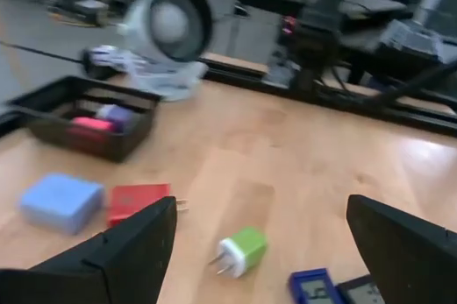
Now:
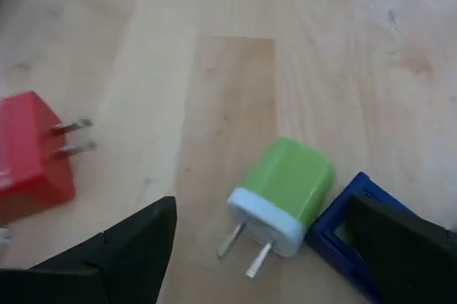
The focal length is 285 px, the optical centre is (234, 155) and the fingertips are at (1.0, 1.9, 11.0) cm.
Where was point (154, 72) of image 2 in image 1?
[213, 189]
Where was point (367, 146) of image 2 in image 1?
[306, 247]
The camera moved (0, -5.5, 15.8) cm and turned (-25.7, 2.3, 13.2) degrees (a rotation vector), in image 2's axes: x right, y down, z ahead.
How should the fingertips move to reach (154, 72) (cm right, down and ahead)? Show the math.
In image 1: (213, 189)
Lens distortion: small
Without the rotation = (213, 189) rotated by (25.7, -2.3, -13.2) degrees = (194, 64)
Disparity in x = 194 - 154 = 40 px
Pixels from centre = 194 - 234 = -40 px
Depth = (focal length * move right - pixels from centre * move ahead) / disparity = (285 * 0 - (-40) * 15.8) / 40 = (0 - (-632)) / 40 = 632 / 40 = 15.8 cm
Right of the camera = (x - centre x) * depth / focal length = (154 - 234) * 15.8 / 285 = -4.4 cm
Down from the camera = (y - centre y) * depth / focal length = (72 - 155) * 15.8 / 285 = -4.6 cm
Offset = (right, down, depth) - fingertips = (-4.4, -4.6, 15.8) - (1.0, 1.9, 11.0) = (-5.4, -6.5, 4.8) cm
Between the fingers? no
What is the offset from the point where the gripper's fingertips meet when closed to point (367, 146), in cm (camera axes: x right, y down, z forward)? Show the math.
In image 1: (306, 247)
Lens distortion: small
Without the rotation = (306, 247) rotated by (25.7, -2.3, -13.2) degrees = (296, 100)
Disparity in x = 296 - 367 = -71 px
Pixels from centre = 296 - 234 = 62 px
Depth = (focal length * move right - pixels from centre * move ahead) / disparity = (285 * 0 - 62 * 15.8) / (-71) = (0 - 979.6) / (-71) = -979.6 / (-71) = 13.8 cm
Right of the camera = (x - centre x) * depth / focal length = (367 - 234) * 13.8 / 285 = 6.4 cm
Down from the camera = (y - centre y) * depth / focal length = (146 - 155) * 13.8 / 285 = -0.4 cm
Offset = (right, down, depth) - fingertips = (6.4, -0.4, 13.8) - (1.0, 1.9, 11.0) = (5.4, -2.3, 2.8) cm
Between the fingers? no
